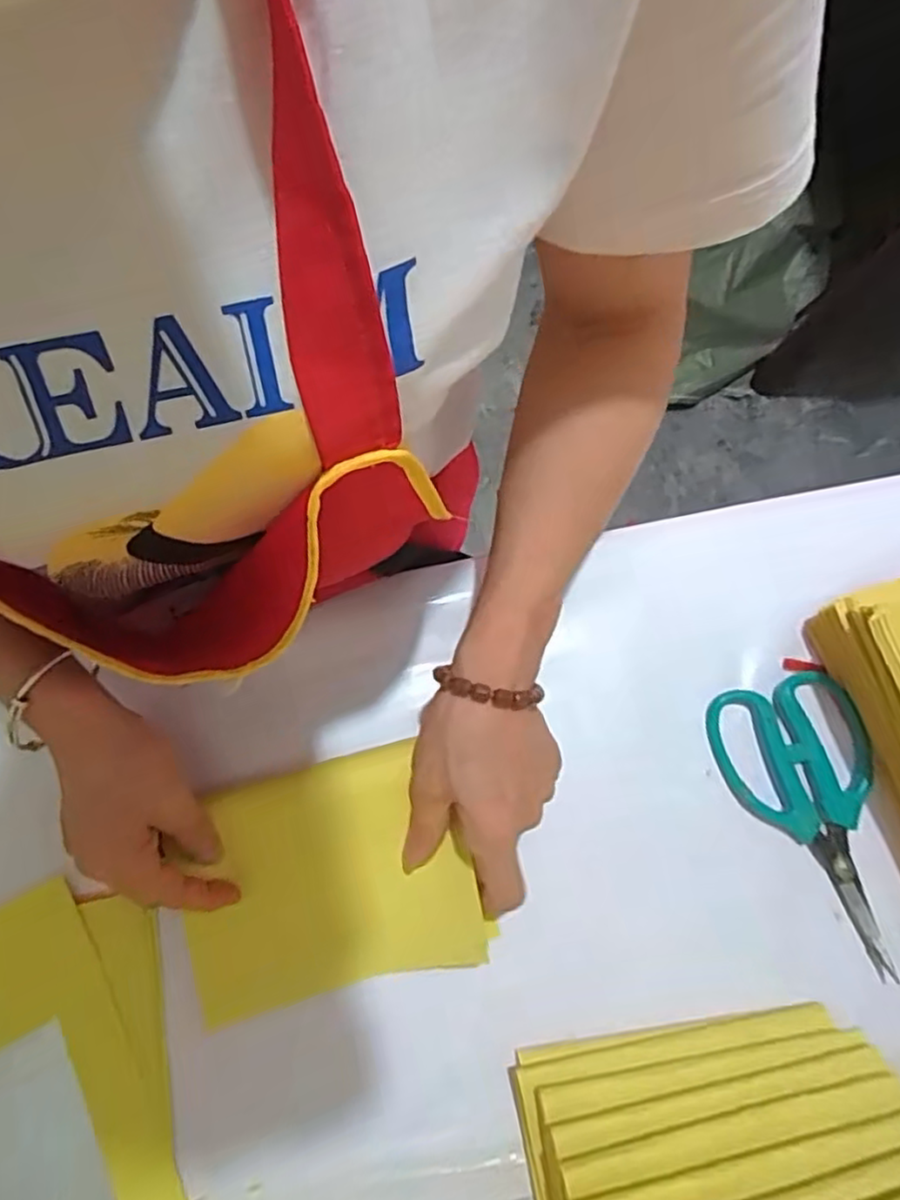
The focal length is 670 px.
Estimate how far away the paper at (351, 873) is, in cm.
36.4
